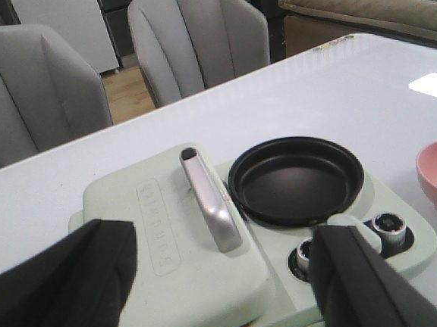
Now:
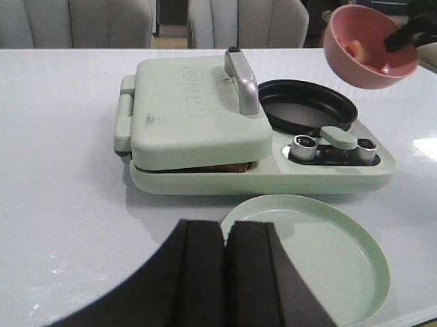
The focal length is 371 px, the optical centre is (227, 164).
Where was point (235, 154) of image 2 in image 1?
[229, 323]
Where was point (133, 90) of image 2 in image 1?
hidden
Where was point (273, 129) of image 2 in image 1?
[267, 226]
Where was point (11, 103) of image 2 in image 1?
out of view
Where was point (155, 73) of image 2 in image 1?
[105, 203]
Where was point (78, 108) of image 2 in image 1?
[36, 252]
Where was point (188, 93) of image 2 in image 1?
[149, 230]
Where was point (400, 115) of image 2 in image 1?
[405, 123]
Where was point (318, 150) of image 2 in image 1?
hidden
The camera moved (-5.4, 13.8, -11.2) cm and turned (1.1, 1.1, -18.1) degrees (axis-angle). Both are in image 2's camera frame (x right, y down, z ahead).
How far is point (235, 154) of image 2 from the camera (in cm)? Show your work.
Match in image 1: (229, 323)
Lens distortion: small
Without the rotation = (229, 323) rotated by (-1.1, -1.1, 18.1) degrees = (171, 323)
Parallax in y = 323 − 154 = 169 px
Pixels from centre = 323 − 164 = 159 px
Depth = (focal length × move down − pixels from centre × move ahead) / parallax = (371 × 13.8 − 159 × (-11.2)) / 169 = (5119.8 − (-1780.8)) / 169 = 6900.6 / 169 = 40.8 cm
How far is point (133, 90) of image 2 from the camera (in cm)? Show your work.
Match in image 1: hidden, so can't triangulate
Estimated depth ≈ 52.5 cm
